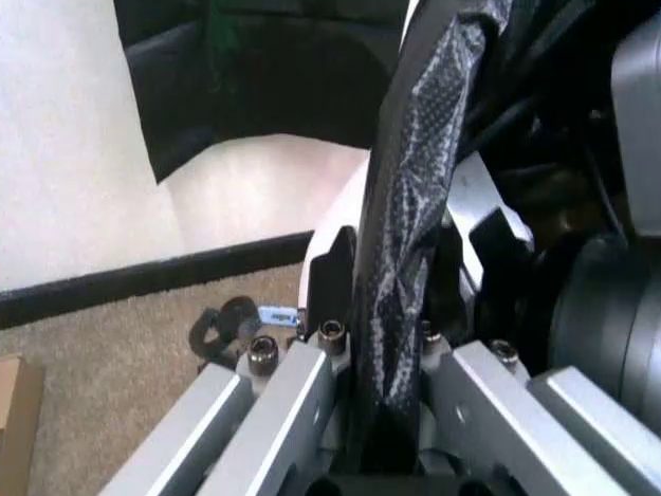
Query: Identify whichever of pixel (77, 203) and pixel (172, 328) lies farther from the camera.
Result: Pixel (172, 328).
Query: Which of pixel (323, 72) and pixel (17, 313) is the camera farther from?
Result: Pixel (17, 313).
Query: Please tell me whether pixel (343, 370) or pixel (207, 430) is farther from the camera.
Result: Pixel (343, 370).
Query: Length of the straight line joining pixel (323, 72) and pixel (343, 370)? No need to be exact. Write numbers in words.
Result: Three hundred fifty-three millimetres.
